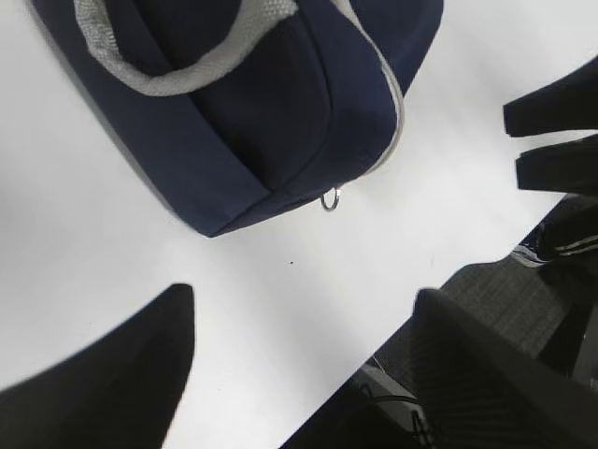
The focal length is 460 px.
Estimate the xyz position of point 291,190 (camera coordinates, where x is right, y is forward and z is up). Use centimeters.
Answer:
(-0.4, 24.3, 1.0)

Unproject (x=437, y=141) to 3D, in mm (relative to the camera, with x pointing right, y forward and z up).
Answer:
(136, 451, 66)

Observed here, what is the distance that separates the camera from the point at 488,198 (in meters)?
0.457

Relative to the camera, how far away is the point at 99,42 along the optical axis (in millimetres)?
251

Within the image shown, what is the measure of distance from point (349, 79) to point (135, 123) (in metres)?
0.175

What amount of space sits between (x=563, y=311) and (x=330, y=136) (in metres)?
1.427

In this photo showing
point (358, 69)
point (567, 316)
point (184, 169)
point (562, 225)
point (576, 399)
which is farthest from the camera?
point (562, 225)

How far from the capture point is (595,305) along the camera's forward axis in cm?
47.3

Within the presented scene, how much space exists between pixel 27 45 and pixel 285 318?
11.43 inches

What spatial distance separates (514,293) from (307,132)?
129.7 cm

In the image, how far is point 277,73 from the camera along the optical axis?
0.651ft

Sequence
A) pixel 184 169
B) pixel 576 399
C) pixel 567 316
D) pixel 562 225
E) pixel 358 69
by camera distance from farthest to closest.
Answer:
pixel 562 225
pixel 567 316
pixel 184 169
pixel 358 69
pixel 576 399

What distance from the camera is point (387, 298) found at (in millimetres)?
400

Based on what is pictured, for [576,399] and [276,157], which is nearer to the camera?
[576,399]

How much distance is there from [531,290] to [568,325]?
956mm

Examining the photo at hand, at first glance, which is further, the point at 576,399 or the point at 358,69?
the point at 358,69

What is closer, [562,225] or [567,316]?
[567,316]

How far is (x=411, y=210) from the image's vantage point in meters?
0.426

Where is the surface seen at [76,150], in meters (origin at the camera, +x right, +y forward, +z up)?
(-0.167, 0.348, 0.044)

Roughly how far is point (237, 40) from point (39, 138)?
0.221m

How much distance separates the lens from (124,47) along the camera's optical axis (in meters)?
0.251

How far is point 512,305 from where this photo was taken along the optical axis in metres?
1.307

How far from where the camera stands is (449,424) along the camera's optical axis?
9.2 cm
